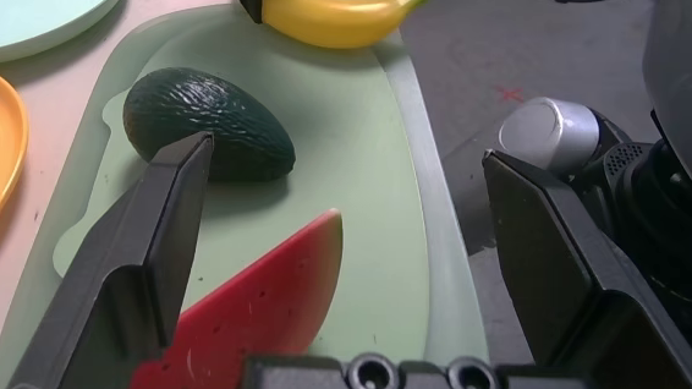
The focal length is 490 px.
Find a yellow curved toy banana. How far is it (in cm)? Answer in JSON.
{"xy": [320, 20], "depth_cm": 32.9}
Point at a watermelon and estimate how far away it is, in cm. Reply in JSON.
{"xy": [268, 311], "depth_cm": 16.6}
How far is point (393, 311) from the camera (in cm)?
21.2
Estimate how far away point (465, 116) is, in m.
1.290
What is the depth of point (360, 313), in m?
0.212
